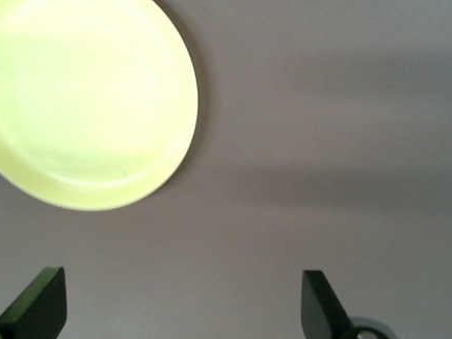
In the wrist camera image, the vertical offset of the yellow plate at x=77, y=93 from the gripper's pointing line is seven centimetres up.
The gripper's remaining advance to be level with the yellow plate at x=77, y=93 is fifteen centimetres.
